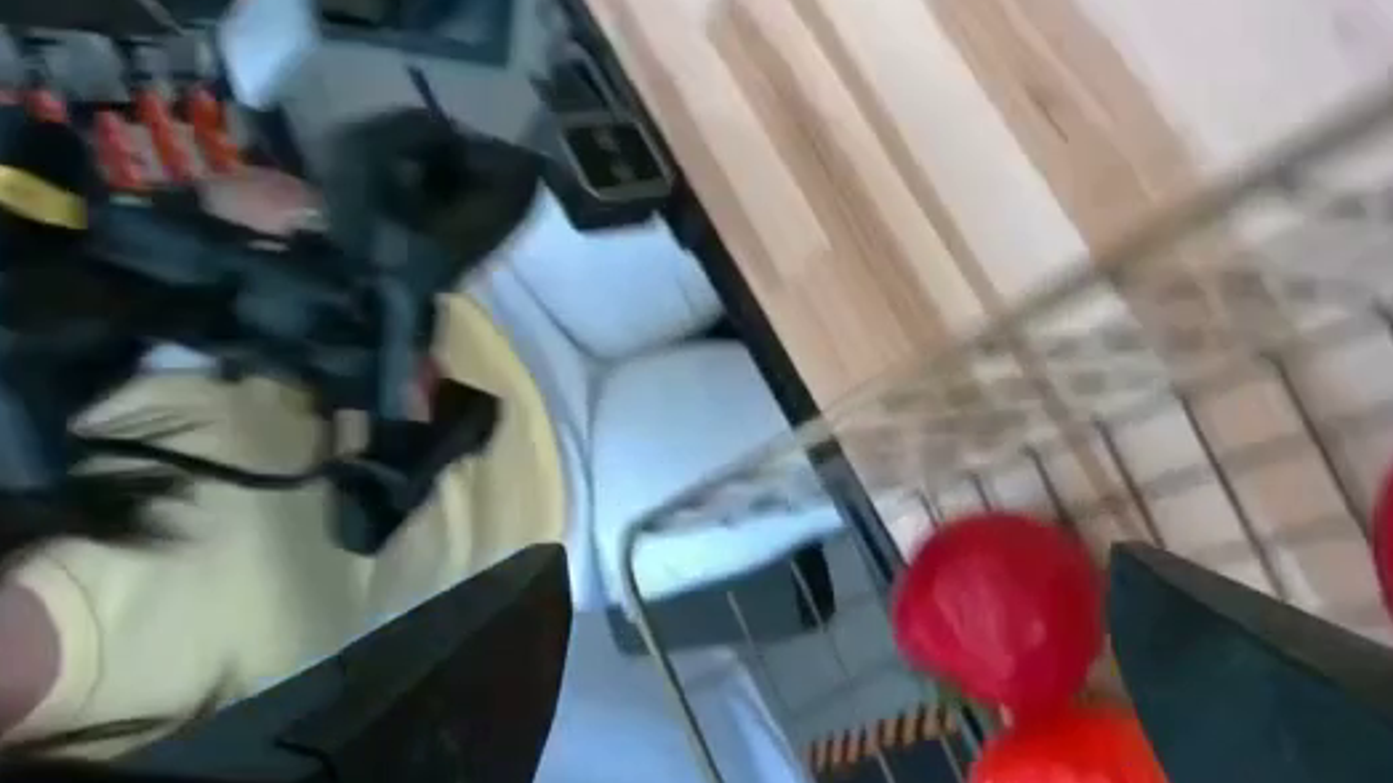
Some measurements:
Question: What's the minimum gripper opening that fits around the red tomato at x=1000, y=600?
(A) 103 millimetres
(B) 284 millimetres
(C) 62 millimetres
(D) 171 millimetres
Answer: (C)

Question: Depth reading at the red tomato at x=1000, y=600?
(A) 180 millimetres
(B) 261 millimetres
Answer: (B)

